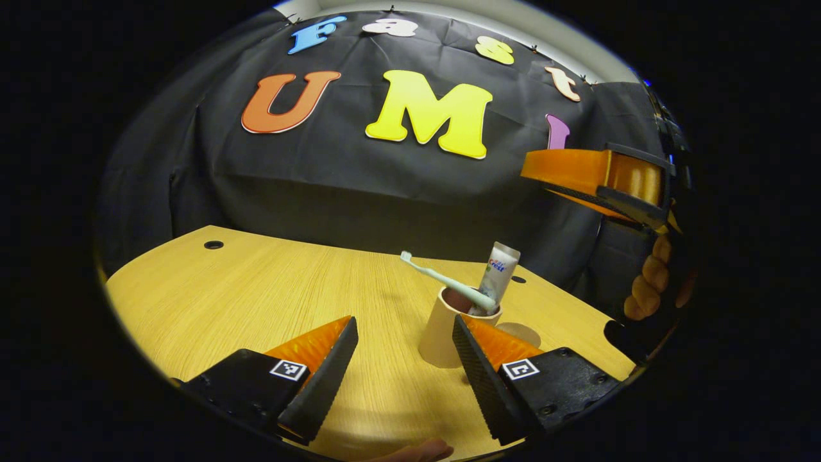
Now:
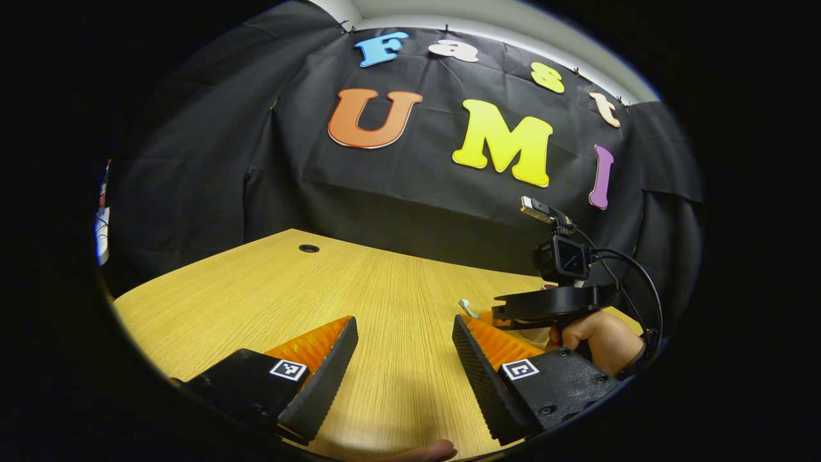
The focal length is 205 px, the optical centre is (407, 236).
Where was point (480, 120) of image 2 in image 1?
[402, 90]
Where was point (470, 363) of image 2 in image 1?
on the gripper
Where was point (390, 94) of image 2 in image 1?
[308, 75]
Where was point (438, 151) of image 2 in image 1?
[350, 127]
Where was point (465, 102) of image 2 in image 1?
[387, 73]
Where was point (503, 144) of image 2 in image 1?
[427, 112]
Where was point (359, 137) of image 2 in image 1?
[269, 122]
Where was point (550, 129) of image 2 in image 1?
[489, 97]
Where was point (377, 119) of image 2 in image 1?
[289, 101]
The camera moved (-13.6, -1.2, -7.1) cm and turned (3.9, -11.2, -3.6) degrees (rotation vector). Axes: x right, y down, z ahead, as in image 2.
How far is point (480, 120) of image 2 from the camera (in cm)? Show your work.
Match in image 1: (402, 90)
Lens distortion: too large to triangulate
Depth ≈ 54.6 cm
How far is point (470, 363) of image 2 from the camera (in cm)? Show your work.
Match in image 1: it moves with the camera, so can't triangulate
Depth ≈ 9.7 cm
